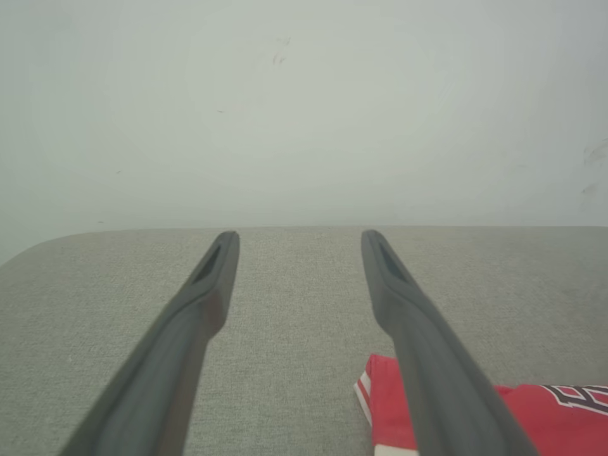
lens-to-wall at (313,114) distance: 603 mm
which farther the spot at (413,385) vs the spot at (35,341): the spot at (35,341)
3D dist the wall at (313,114) to the spot at (562,325): 502 mm
distance from camera to the spot at (33,409): 233 mm
the spot at (393,126) depth estimate: 622 mm
the spot at (156,85) or the spot at (562,325) farther away: the spot at (156,85)
the spot at (101,183) z distance from camera: 642 mm
